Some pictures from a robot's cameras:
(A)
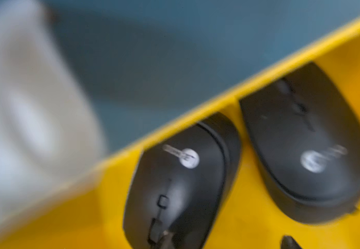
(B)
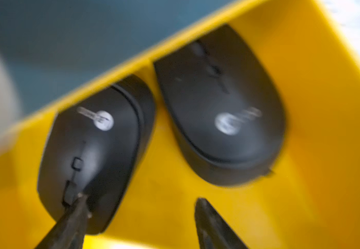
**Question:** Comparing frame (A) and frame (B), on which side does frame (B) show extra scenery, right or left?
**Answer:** Right

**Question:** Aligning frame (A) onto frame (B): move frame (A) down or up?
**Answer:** Up

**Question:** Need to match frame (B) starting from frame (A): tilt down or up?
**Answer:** Down

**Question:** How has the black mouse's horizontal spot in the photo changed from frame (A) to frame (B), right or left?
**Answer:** Left

